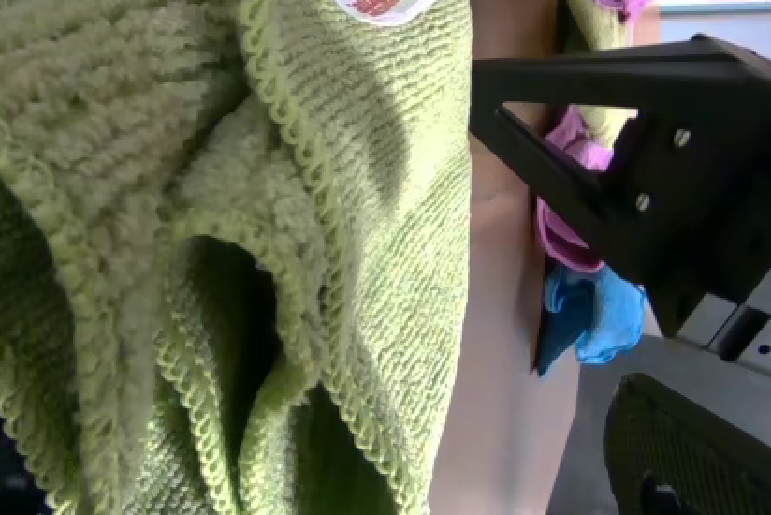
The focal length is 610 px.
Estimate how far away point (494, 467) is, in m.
0.421
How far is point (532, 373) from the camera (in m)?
0.537
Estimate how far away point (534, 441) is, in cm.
59.1
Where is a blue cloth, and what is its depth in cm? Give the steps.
Pixel: (596, 304)
Endpoints: (545, 320), (642, 320)
Size in the image = 642 − 545 = 97 px
Actual size ≈ 7.8 cm
Depth = focal length × actual size / size in the image = 610 × 7.8 / 97 = 49.1 cm
